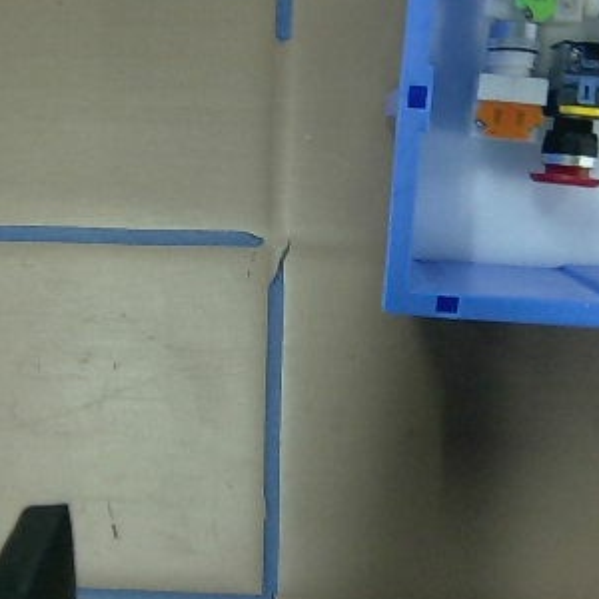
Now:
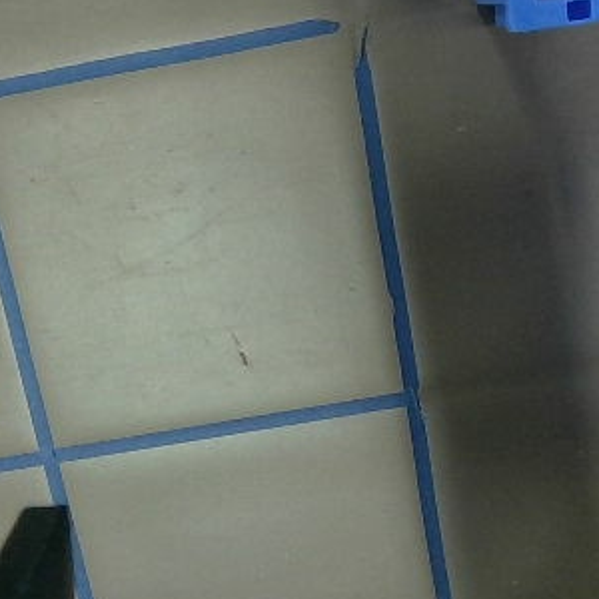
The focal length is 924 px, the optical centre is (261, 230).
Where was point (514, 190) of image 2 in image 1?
[397, 426]
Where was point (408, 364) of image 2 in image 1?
[270, 569]
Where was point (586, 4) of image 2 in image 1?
[453, 301]
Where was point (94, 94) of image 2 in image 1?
[26, 256]
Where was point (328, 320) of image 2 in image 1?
[201, 512]
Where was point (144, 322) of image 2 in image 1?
[27, 476]
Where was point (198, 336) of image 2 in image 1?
[75, 501]
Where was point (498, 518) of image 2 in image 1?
out of view
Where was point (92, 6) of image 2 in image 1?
[41, 177]
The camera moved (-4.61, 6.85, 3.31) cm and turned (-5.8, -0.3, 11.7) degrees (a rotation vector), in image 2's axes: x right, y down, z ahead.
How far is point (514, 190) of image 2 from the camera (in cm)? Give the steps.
Same point in image 1: (397, 426)
Lens distortion: small
With the camera's turn undone = (397, 426) rotated by (5.8, 0.3, -11.7) degrees = (427, 299)
Disparity in y = 299 - 190 = 109 px
Pixels from centre = 299 - 230 = 69 px
Depth = (focal length · move down - pixels from centre · move ahead) / disparity = (924 · 6.85 - 69 · 3.31) / 109 = (6329.4 - 228.39) / 109 = 6101.01 / 109 = 56.0 cm
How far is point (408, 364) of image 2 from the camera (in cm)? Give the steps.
Same point in image 1: (270, 569)
Lens distortion: small
With the camera's turn undone = (270, 569) rotated by (5.8, 0.3, -11.7) degrees = (332, 458)
Disparity in y = 458 - 364 = 94 px
Pixels from centre = 458 - 230 = 228 px
Depth = (focal length · move down - pixels from centre · move ahead) / disparity = (924 · 6.85 - 228 · 3.31) / 94 = (6329.4 - 754.68) / 94 = 5574.72 / 94 = 59.3 cm
